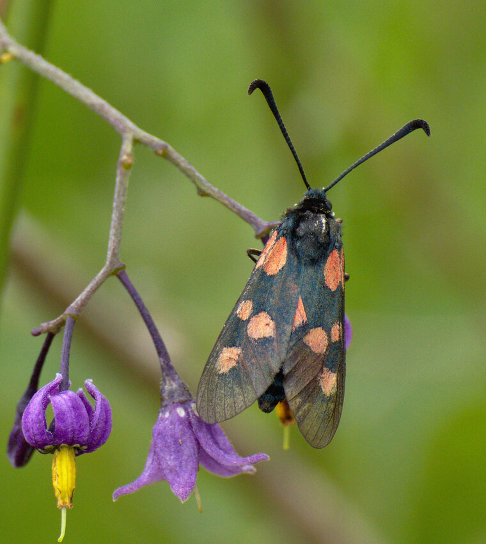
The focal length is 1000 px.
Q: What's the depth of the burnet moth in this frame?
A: around 0.079 metres
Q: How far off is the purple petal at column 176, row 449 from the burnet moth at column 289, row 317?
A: around 0.014 metres
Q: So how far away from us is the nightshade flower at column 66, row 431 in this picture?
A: around 0.072 metres
